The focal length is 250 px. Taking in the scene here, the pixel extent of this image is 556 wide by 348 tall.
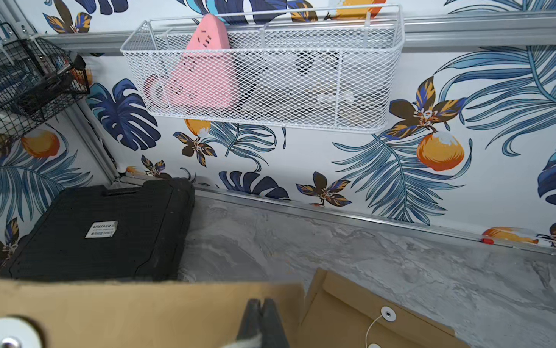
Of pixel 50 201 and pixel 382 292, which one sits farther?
pixel 50 201

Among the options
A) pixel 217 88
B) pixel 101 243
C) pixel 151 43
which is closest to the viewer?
pixel 217 88

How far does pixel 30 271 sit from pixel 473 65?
0.863m

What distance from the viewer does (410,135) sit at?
49.0 centimetres

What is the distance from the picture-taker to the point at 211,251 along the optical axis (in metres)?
0.587

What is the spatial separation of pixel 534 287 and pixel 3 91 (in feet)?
3.695

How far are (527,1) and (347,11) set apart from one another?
8.48 inches

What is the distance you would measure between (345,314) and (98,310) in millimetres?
462

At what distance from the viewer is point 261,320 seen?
81 millimetres

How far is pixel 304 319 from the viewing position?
0.473 metres

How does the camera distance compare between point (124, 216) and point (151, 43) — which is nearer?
point (151, 43)

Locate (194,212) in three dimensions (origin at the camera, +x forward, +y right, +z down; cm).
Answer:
(67.5, -22.7, 9.7)

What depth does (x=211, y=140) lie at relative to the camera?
2.103ft

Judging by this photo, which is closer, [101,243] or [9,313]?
[9,313]

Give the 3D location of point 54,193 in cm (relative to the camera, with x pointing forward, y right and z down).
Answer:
(66.1, -61.5, 4.9)

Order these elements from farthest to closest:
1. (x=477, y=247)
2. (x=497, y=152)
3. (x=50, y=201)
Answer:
1. (x=50, y=201)
2. (x=477, y=247)
3. (x=497, y=152)

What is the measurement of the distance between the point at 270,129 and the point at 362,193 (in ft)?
0.854

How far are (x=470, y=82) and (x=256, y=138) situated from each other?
402 millimetres

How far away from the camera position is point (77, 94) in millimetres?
565

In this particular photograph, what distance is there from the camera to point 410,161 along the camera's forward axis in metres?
0.526

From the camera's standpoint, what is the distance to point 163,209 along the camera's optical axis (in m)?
0.583

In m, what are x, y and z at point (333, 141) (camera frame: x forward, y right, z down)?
(0.547, 0.115, -0.065)

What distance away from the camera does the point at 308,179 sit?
63.6cm
